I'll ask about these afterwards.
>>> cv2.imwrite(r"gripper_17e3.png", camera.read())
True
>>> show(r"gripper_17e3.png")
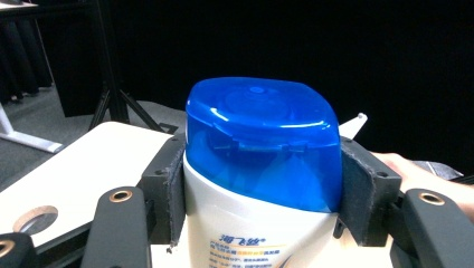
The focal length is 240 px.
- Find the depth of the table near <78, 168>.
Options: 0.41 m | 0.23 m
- 0.41 m
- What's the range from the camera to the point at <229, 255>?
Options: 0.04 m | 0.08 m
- 0.08 m
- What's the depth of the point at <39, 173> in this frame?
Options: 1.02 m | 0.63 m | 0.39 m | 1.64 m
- 0.39 m
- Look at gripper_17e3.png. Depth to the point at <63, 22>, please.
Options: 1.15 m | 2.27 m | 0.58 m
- 1.15 m
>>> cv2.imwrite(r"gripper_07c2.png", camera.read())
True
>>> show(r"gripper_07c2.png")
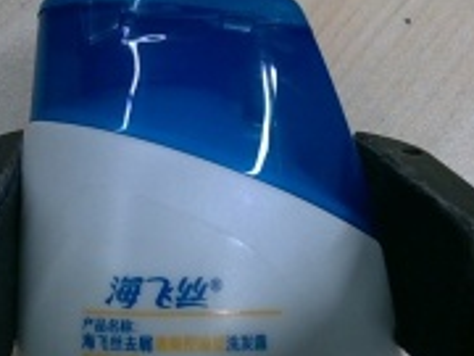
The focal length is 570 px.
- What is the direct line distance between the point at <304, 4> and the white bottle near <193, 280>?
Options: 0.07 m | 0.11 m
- 0.07 m
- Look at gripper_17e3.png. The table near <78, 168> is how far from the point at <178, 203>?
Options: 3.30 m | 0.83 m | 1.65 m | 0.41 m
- 0.41 m
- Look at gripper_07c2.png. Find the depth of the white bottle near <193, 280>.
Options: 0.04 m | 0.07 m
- 0.07 m
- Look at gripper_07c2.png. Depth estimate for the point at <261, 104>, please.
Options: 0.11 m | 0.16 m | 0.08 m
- 0.08 m
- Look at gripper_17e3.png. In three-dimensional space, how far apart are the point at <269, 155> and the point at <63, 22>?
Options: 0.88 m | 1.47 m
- 1.47 m
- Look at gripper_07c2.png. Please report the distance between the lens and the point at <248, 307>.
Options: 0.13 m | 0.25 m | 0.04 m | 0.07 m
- 0.07 m
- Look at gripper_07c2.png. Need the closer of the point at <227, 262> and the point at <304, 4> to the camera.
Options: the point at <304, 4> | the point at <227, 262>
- the point at <227, 262>
